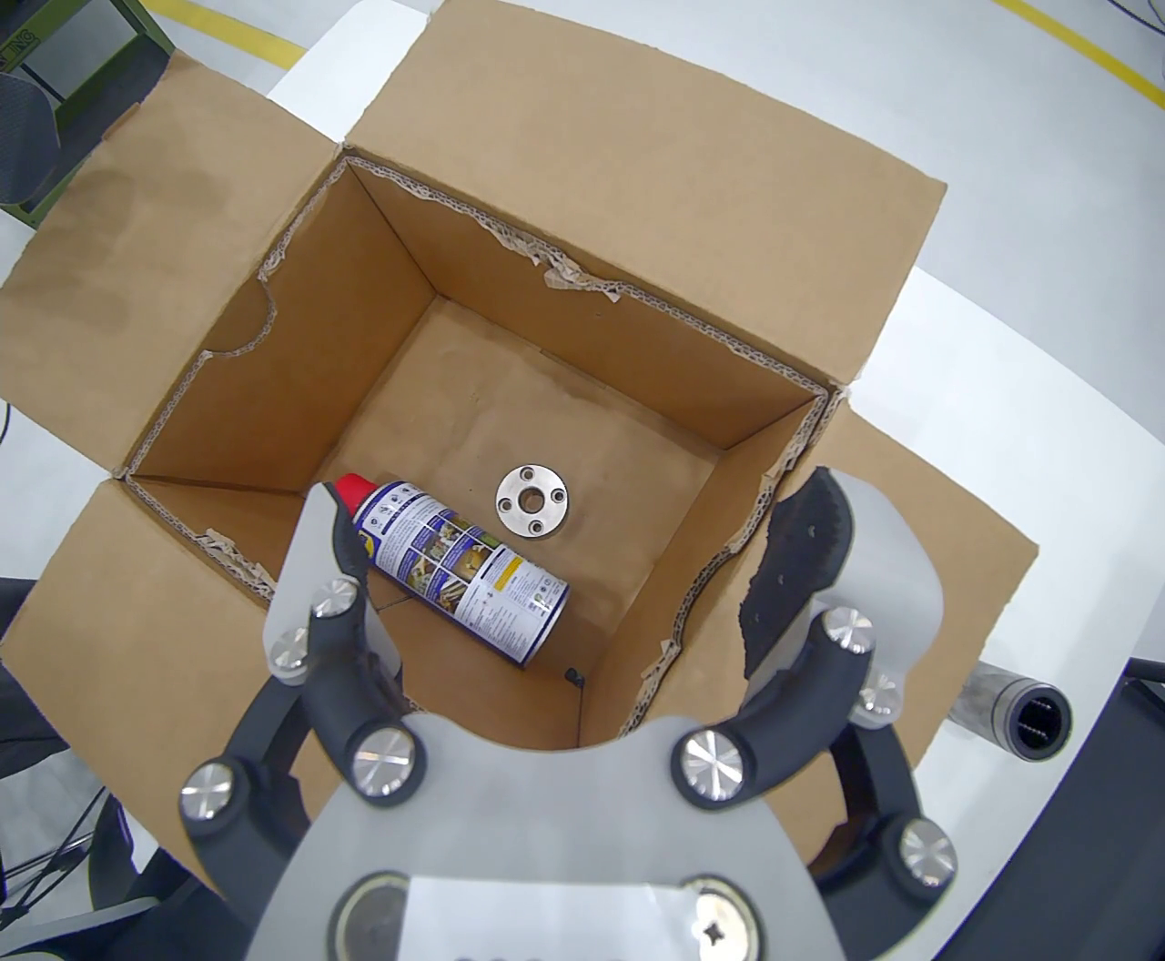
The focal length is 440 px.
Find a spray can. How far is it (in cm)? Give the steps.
Position in the image: (439, 555)
Edges: (417, 595), (466, 519)
Apparent size = √((466 − 417)² + (595 − 519)²) = 90 px
Actual size ≈ 6.0 cm
Distance from the camera = focal length × actual size / apparent size = 440 × 6.0 / 90 = 29.3 cm
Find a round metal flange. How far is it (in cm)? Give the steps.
Position in the image: (531, 501)
Edges: (497, 489), (566, 512)
Apparent size = √((566 − 497)² + (512 − 489)²) = 73 px
Actual size ≈ 5.6 cm
Distance from the camera = focal length × actual size / apparent size = 440 × 5.6 / 73 = 33.8 cm
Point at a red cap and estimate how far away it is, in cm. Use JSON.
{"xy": [358, 489], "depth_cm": 32.3}
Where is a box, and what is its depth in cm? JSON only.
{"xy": [572, 251], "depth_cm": 22.1}
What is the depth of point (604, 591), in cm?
34.3
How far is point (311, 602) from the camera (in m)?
0.084
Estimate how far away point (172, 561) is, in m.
0.210
